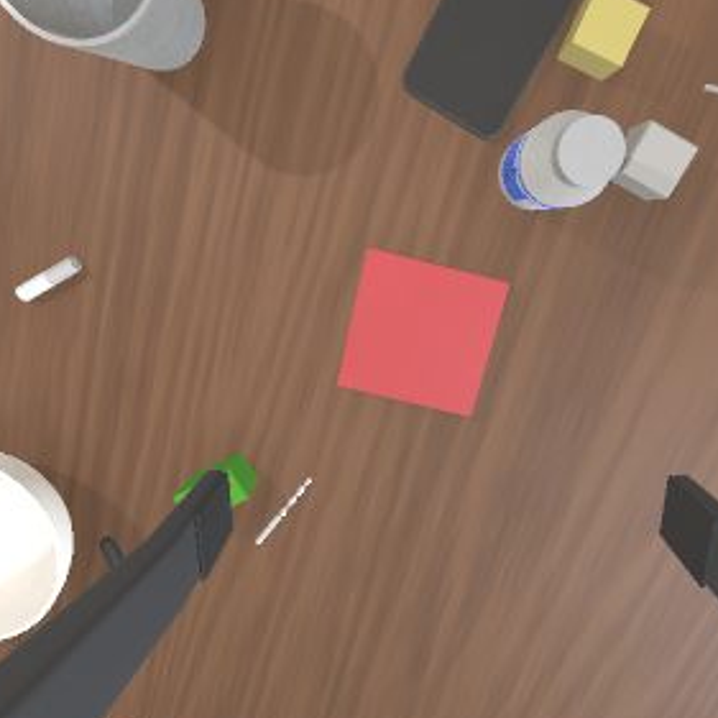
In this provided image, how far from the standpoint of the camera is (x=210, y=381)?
0.398m

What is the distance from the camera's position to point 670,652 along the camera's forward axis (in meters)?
0.421

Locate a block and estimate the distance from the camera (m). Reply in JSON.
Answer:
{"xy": [652, 162], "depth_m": 0.309}

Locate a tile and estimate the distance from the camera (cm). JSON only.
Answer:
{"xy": [420, 330], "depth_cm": 36.6}

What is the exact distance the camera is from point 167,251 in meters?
0.378

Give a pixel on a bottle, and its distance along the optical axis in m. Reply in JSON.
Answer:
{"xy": [560, 162], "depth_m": 0.242}

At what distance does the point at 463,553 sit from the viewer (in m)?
0.414

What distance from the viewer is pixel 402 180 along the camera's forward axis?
354 millimetres

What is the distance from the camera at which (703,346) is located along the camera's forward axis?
362 millimetres
